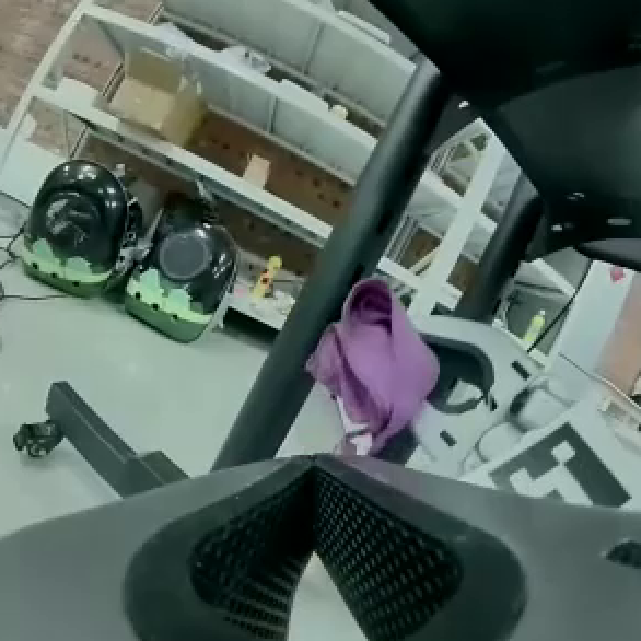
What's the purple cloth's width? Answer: 0.072 m or so.
